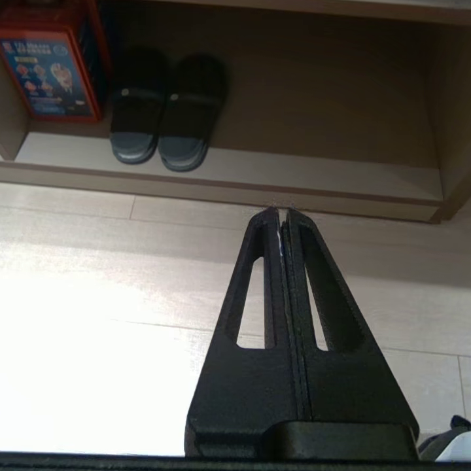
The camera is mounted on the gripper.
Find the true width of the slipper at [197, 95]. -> 9.7 cm
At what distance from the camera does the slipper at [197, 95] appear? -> 80.6 cm
